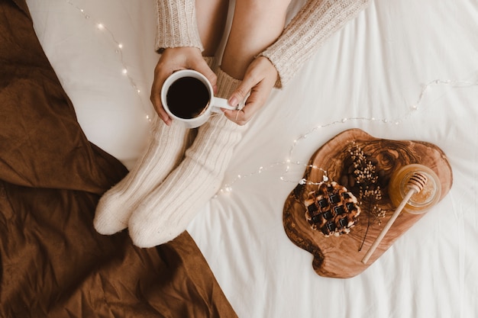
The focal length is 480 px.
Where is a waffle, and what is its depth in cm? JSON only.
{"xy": [331, 209], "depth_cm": 78.4}
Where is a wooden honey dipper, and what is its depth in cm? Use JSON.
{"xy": [413, 190], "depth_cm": 74.8}
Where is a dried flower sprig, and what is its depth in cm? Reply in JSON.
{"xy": [366, 185], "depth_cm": 81.2}
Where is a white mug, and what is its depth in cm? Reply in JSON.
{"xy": [190, 98], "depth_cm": 68.3}
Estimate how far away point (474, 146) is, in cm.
83.4
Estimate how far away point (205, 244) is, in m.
0.854
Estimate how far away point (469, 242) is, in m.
0.816
